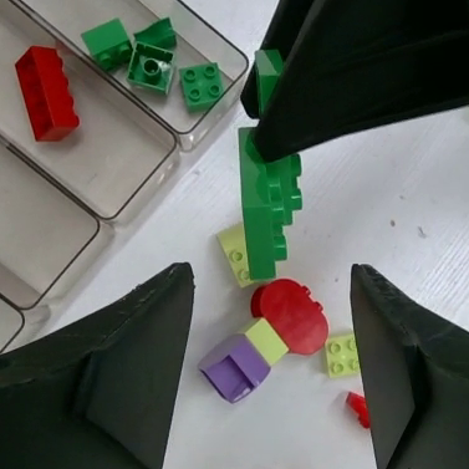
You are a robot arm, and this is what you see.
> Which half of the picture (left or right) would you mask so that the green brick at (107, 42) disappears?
left
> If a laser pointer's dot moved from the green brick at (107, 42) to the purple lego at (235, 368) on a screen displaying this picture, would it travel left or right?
right
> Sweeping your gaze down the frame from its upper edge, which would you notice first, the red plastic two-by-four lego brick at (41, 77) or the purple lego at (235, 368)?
the red plastic two-by-four lego brick
